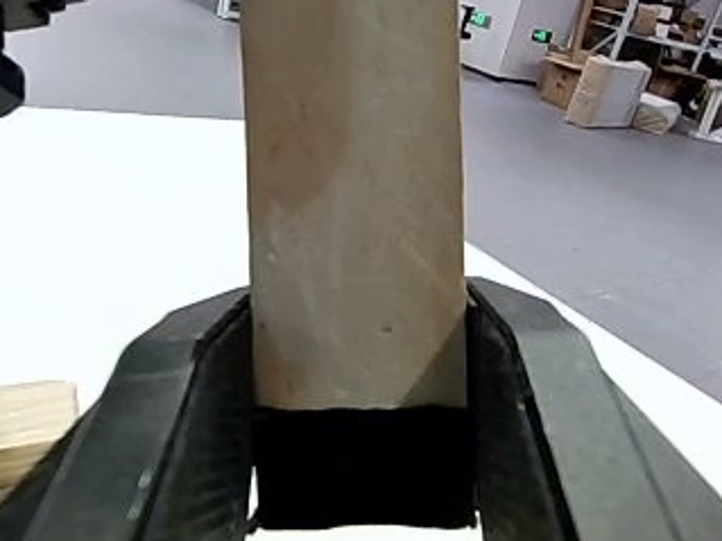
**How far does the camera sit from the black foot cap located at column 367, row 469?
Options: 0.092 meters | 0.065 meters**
0.092 meters

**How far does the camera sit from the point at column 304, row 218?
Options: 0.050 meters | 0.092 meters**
0.092 meters

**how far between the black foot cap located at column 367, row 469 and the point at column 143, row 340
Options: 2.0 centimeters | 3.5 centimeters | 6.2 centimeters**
3.5 centimeters

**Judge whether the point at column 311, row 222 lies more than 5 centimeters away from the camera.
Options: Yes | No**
Yes

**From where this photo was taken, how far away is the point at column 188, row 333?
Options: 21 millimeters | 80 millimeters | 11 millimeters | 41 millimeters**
80 millimeters

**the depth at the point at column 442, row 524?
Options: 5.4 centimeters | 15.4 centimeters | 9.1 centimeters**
9.1 centimeters

